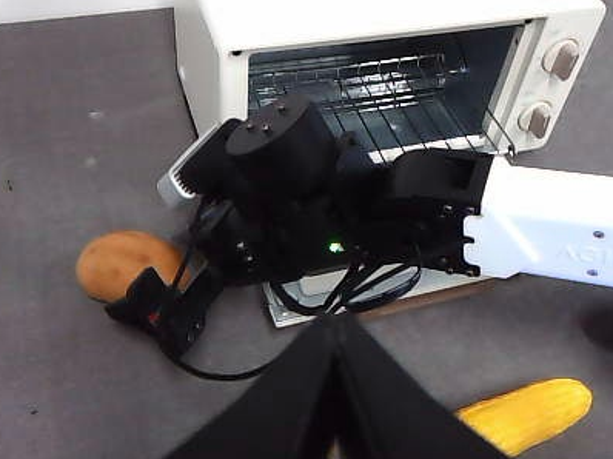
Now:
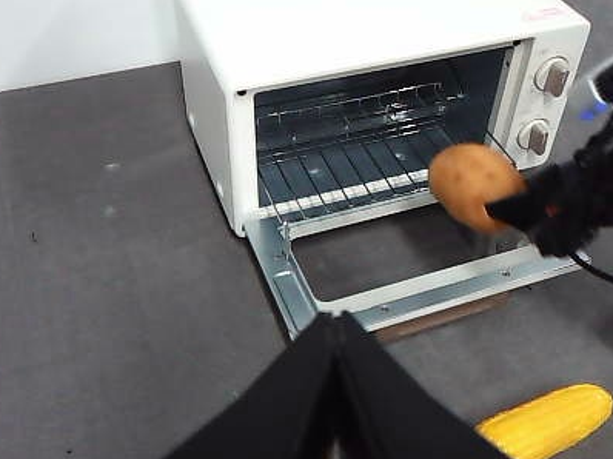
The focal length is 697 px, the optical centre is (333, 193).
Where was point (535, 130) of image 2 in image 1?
[537, 112]
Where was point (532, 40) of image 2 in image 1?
[544, 20]
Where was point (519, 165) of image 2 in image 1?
[517, 147]
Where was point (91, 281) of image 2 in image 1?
[67, 235]
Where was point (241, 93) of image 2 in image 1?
[235, 53]
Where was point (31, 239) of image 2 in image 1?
[6, 186]
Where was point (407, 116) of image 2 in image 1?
[406, 86]
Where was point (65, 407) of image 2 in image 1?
[32, 365]
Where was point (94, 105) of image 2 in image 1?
[81, 48]
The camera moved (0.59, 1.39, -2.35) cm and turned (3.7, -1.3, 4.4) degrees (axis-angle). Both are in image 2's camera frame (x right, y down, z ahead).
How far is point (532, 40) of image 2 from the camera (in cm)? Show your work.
In image 1: (544, 20)
Lens distortion: small
Corrected for the turn = (544, 20) rotated by (-3.7, 1.3, -4.4) degrees = (546, 50)
Disparity in x = 546 − 532 = 14 px
Pixels from centre = 546 − 333 = 213 px
Depth = (focal length × move right − pixels from centre × move ahead) ÷ disparity = (697 × 0.59 − 213 × (-2.35)) ÷ 14 = (411.23 − (-500.55)) ÷ 14 = 911.78 ÷ 14 = 65.1 cm
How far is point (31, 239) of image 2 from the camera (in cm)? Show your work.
In image 1: (6, 186)
Lens distortion: small
Corrected for the turn = (6, 186) rotated by (-3.7, 1.3, -4.4) degrees = (26, 255)
Disparity in y = 255 − 239 = 16 px
Pixels from centre = 255 − 193 = 62 px
Depth = (focal length × move down − pixels from centre × move ahead) ÷ disparity = (697 × 1.39 − 62 × (-2.35)) ÷ 16 = (968.83 − (-145.7)) ÷ 16 = 1114.53 ÷ 16 = 69.7 cm
